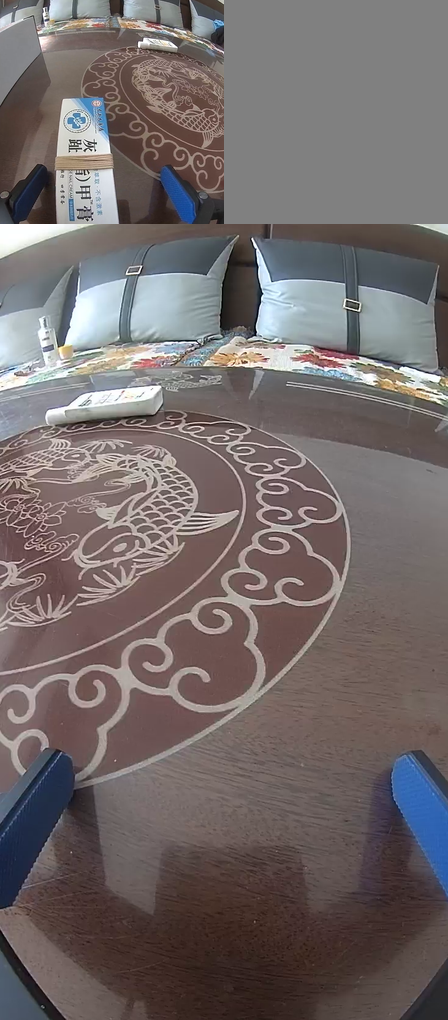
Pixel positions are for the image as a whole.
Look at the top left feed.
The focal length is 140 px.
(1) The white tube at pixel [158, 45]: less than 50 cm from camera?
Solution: Yes
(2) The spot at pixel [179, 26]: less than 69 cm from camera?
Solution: No
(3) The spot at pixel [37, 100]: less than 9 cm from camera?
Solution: No
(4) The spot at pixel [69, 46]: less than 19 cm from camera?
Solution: No
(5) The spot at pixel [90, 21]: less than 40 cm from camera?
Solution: No
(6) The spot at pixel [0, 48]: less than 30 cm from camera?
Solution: Yes
